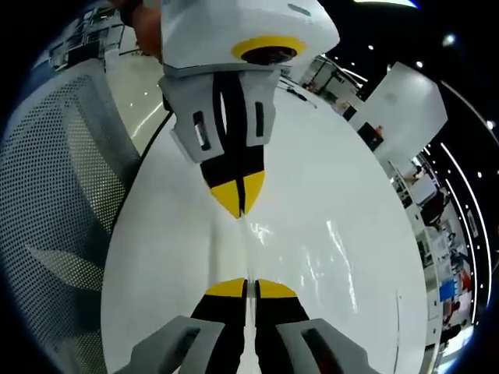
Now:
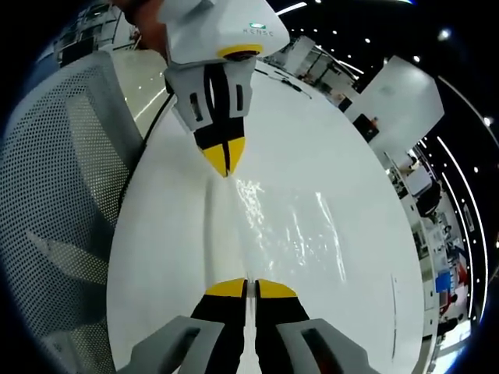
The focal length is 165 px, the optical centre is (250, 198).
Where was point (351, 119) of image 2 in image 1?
[355, 128]
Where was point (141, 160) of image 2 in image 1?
[137, 178]
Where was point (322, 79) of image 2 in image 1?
[326, 87]
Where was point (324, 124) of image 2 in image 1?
[330, 135]
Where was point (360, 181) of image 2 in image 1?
[366, 194]
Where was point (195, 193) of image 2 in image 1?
[192, 217]
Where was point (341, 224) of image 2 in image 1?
[346, 244]
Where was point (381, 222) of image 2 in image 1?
[387, 237]
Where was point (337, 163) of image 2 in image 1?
[344, 177]
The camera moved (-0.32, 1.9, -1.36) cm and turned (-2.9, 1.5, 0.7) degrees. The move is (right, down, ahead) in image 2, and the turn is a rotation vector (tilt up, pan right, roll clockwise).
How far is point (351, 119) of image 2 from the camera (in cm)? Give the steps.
Match in image 1: (355, 128)
Lens distortion: too large to triangulate
Depth ≈ 208.4 cm
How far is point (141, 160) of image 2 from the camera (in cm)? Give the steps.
Match in image 1: (137, 178)
Lens distortion: too large to triangulate
Depth ≈ 18.1 cm
